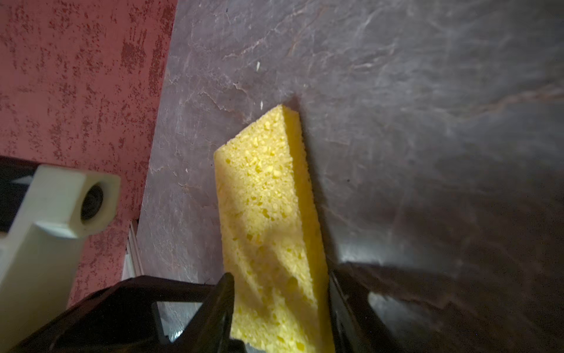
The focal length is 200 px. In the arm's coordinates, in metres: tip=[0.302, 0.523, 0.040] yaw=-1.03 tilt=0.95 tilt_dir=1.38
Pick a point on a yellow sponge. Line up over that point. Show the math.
Yellow sponge: at (271, 234)
Going straight down, the gripper lands at: (286, 280)
Gap right in the image ≈ -0.009 m
Gap up in the image ≈ 0.020 m
Image right, in the arm's axes = (cos(yaw), sin(yaw)) = (cos(-1.03), sin(-1.03)) = (0.515, -0.857)
Image up, in the arm's axes = (-sin(yaw), cos(yaw)) = (0.857, 0.515)
Move = gap right × image right + gap up × image up = -0.009 × (0.515, -0.857) + 0.020 × (0.857, 0.515) = (0.013, 0.018) m
Target = tip + move = (0.302, 0.523) + (0.013, 0.018) = (0.315, 0.541) m
Distance to move = √(0.013² + 0.018²) = 0.022 m
Lined up already (within 0.02 m)? 0.022 ≥ 0.02, so no
